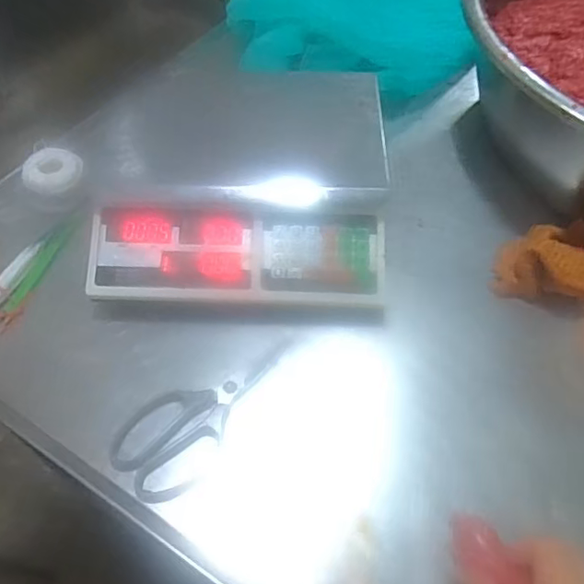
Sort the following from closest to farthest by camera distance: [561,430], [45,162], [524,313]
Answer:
[561,430] → [524,313] → [45,162]

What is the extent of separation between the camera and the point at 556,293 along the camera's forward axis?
575 mm

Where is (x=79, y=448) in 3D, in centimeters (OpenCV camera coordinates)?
(-20.1, 14.8, 50.6)

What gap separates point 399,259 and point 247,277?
18.7cm

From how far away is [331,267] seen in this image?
1.877 ft

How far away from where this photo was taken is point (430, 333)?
58.9 cm

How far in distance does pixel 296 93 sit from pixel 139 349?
0.349m

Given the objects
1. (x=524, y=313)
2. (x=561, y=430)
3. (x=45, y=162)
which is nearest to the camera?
(x=561, y=430)

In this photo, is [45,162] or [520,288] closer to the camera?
[520,288]

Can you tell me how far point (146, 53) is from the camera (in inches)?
75.53

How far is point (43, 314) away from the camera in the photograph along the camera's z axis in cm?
57.9

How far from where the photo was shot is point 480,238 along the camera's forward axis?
0.661 meters

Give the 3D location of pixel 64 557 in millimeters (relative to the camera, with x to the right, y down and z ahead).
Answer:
(-468, 545, 1095)

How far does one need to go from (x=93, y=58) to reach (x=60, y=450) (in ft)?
6.180

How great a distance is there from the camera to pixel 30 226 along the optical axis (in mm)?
633

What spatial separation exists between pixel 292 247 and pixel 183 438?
223mm

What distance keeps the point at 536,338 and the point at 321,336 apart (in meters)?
0.229

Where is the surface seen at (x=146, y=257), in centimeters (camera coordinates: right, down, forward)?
(-15.7, -3.7, 57.2)

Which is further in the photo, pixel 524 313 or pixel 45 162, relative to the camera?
pixel 45 162

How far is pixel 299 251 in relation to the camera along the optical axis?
570mm

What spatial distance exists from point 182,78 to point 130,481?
17.64 inches

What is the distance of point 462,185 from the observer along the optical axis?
2.382 feet
